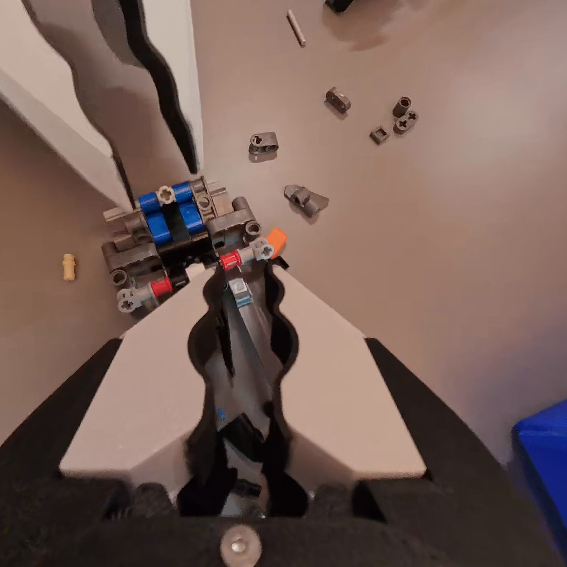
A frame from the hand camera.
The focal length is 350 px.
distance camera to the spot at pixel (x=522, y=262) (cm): 20.6
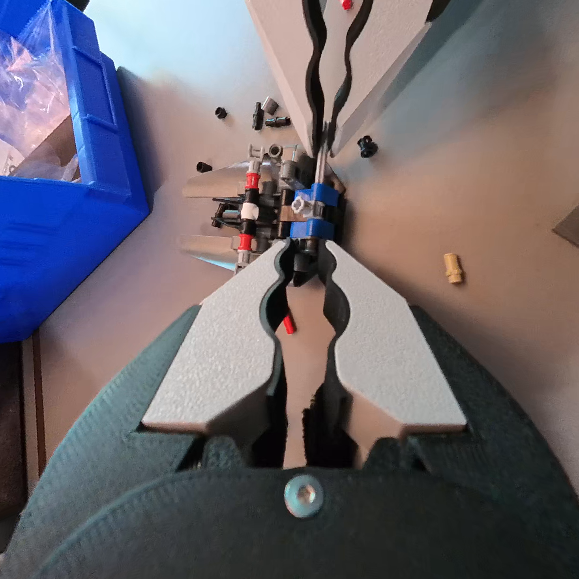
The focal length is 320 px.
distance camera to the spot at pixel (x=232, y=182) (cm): 18.3
